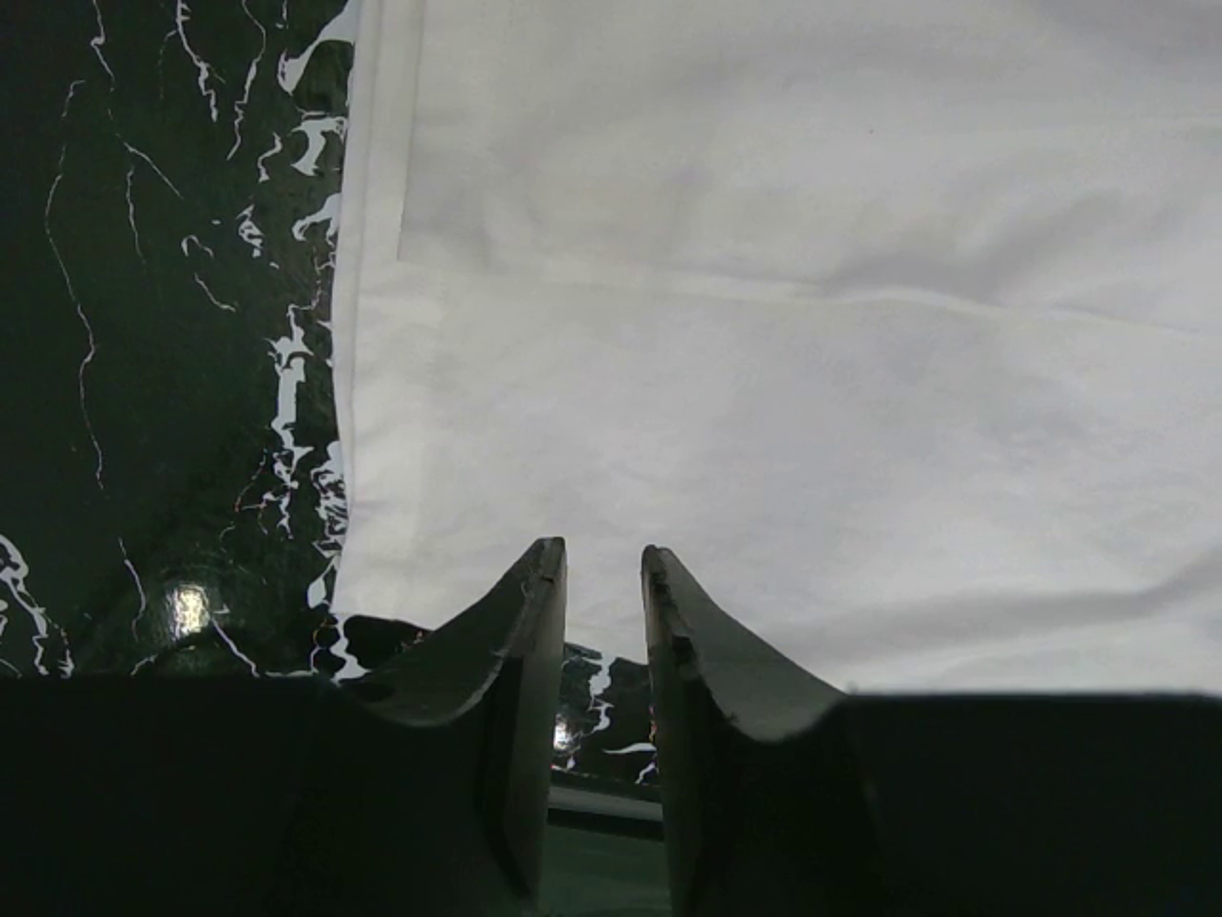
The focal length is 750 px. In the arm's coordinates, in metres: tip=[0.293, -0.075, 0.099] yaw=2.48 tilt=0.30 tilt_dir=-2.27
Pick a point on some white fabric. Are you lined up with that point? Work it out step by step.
White fabric: at (816, 297)
Going straight down, the gripper lands at: (604, 373)
Gap right in the picture ≈ 0.059 m
Gap up in the picture ≈ 0.025 m
Picture right, in the arm's axes = (cos(yaw), sin(yaw)) = (cos(2.48), sin(2.48)) = (-0.789, 0.614)
Picture up, in the arm's axes = (-sin(yaw), cos(yaw)) = (-0.614, -0.789)
Move = gap right * picture right + gap up * picture up = 0.059 * (-0.789, 0.614) + 0.025 * (-0.614, -0.789) = (-0.062, 0.017) m
Target = tip + move = (0.293, -0.075) + (-0.062, 0.017) = (0.231, -0.058) m
Distance to move = sqrt((-0.062)^2 + 0.017^2) = 0.064 m
Lined up (within 0.02 m)? 0.064 >= 0.02, so no
